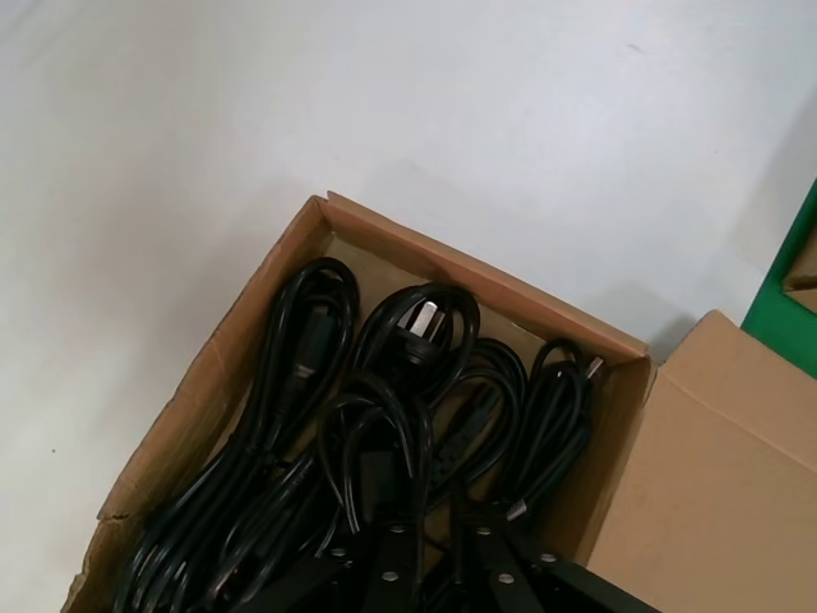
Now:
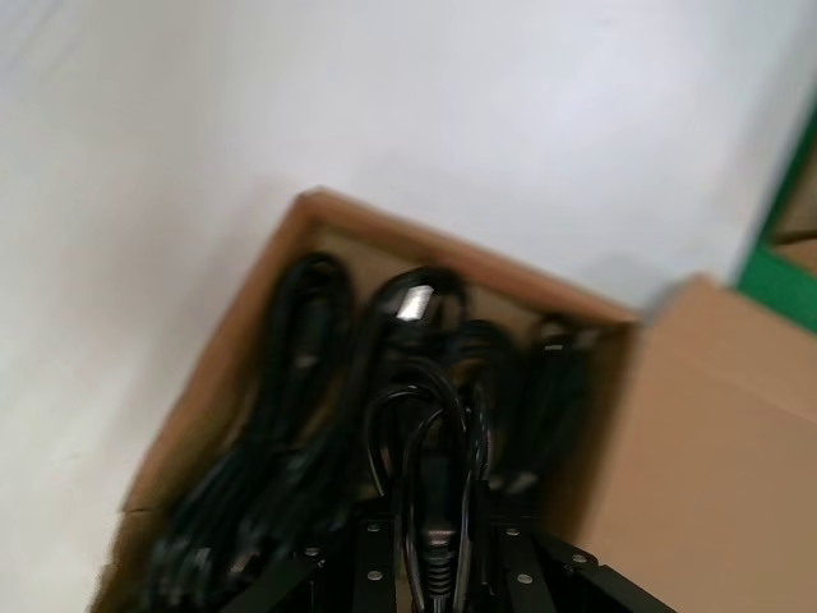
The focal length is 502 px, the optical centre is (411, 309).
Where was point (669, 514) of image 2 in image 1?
[669, 556]
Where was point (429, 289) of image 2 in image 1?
[433, 306]
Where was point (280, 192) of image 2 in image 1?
[288, 196]
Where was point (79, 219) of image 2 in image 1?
[78, 205]
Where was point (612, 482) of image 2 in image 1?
[613, 520]
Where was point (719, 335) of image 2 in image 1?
[729, 374]
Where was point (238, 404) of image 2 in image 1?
[229, 410]
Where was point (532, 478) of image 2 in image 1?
[530, 509]
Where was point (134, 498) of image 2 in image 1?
[112, 505]
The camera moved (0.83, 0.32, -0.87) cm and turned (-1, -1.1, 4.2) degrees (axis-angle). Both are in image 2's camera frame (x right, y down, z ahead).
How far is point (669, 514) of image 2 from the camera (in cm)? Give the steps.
Match in image 1: (669, 556)
Lens distortion: small
With the camera's turn undone = (669, 556) rotated by (1, 1.1, -4.2) degrees = (696, 528)
Shift in x = 696 − 669 = 27 px
Pixels from centre = 696 − 411 = 285 px
Depth = (focal length × move right − pixels from centre × move ahead) / shift = (502 × 0.83 − 285 × (-0.87)) / 27 = (416.66 − (-247.95)) / 27 = 664.61 / 27 = 24.6 cm
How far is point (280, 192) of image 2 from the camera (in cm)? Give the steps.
Match in image 1: (288, 196)
Lens distortion: small
With the camera's turn undone = (288, 196) rotated by (1, 1.1, -4.2) degrees = (289, 196)
Shift in x = 289 − 280 = 9 px, too small to triangulate
Depth ≈ 30.9 cm
